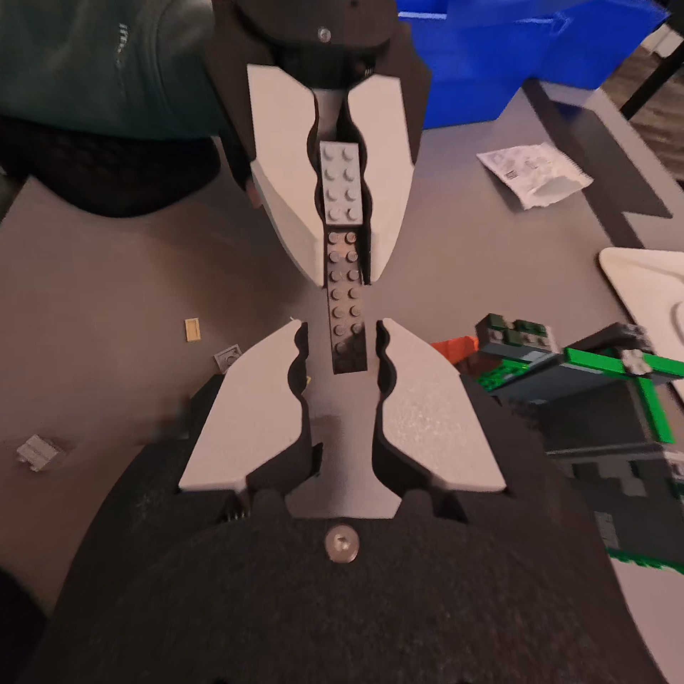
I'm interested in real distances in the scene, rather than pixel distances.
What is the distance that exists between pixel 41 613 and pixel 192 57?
30.2 centimetres

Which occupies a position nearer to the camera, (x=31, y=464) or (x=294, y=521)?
(x=294, y=521)

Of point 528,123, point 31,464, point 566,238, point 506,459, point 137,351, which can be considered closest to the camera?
point 506,459

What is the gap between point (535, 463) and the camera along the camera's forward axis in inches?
2.63

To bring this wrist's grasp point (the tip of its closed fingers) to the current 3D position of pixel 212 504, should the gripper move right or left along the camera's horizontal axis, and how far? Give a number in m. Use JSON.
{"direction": "left", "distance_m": 0.027}

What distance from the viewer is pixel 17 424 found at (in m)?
0.151

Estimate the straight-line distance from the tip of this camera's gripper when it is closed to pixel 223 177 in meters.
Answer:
0.208

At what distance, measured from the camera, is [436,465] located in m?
0.066

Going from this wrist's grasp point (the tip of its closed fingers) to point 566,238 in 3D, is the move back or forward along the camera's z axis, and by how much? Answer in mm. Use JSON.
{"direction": "forward", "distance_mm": 170}

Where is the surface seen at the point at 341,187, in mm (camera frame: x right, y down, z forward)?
(0, -64, 119)

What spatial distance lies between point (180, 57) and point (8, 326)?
197 millimetres

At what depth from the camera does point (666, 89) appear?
296.7 centimetres

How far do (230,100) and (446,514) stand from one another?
0.159 m

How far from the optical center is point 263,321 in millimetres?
203

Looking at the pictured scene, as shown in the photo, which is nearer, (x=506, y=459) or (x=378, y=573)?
(x=378, y=573)

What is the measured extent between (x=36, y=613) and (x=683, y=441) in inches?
16.30

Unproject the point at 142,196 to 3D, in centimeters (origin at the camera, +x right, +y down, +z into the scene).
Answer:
(-14.9, -10.9, 21.4)

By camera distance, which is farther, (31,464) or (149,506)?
(31,464)

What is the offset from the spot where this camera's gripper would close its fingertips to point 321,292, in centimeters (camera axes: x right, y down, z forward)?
(-1.6, -3.0, 8.0)

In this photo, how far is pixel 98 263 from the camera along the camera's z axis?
7.80 inches

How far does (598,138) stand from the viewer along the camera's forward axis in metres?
0.440

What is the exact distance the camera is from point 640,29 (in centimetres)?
44.1

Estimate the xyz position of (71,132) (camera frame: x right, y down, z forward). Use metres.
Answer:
(-0.212, -0.163, 0.224)

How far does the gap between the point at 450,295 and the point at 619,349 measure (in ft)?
0.385

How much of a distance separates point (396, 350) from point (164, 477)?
0.077 meters

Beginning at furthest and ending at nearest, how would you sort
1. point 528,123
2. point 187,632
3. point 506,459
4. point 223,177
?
1. point 528,123
2. point 223,177
3. point 506,459
4. point 187,632

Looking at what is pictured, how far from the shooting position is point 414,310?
0.233 meters
